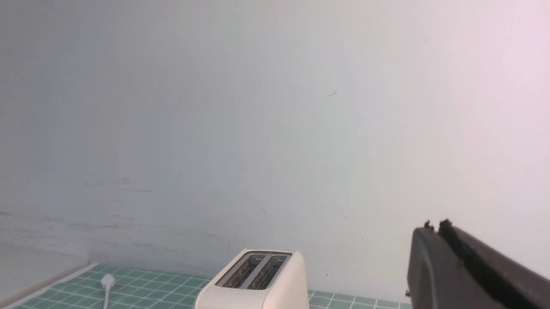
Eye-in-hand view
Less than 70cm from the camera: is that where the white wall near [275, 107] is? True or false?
false

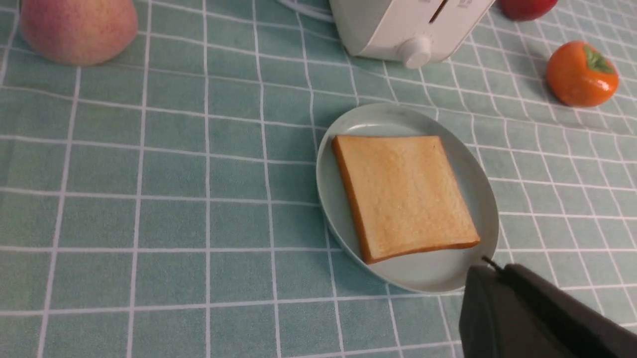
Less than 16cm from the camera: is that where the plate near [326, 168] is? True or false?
false

